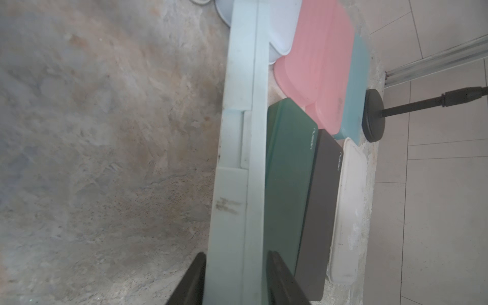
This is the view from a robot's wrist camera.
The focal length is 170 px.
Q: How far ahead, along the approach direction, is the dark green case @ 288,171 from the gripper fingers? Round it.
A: 10 centimeters.
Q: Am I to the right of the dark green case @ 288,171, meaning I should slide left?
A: No.
